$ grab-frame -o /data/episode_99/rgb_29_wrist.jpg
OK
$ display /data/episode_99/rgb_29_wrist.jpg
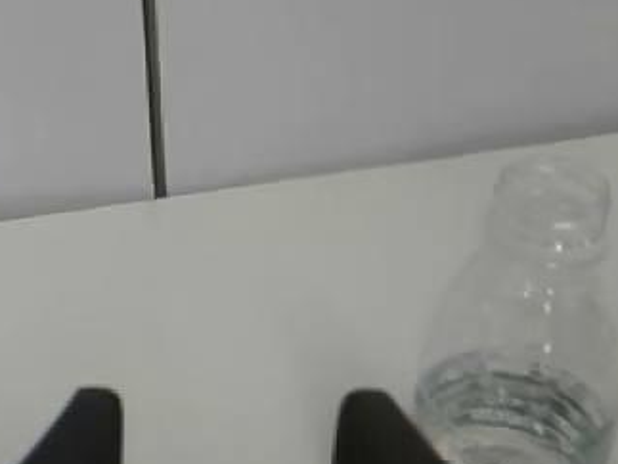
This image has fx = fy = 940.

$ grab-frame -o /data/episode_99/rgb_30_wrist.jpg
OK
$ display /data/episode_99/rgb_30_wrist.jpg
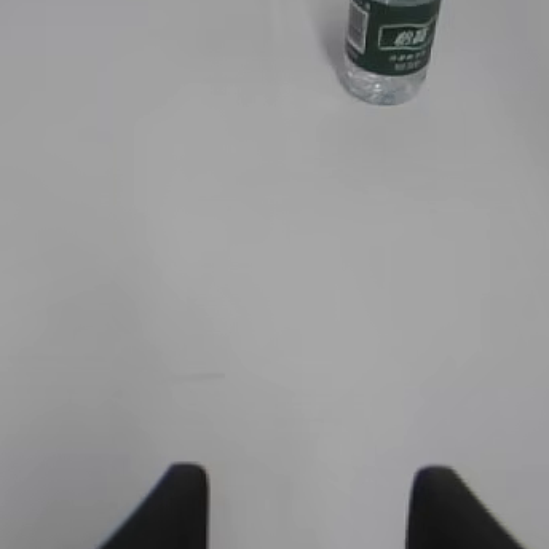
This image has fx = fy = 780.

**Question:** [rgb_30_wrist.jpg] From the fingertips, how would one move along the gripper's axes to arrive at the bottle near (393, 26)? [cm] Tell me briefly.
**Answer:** I'd say 5.4 cm right, 5.1 cm up and 44.0 cm forward.

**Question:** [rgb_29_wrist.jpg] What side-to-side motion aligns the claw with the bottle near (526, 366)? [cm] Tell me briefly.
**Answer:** Probably 8.6 cm right.

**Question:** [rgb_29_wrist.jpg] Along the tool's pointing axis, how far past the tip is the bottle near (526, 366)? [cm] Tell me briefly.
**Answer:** About 13.4 cm, forward only.

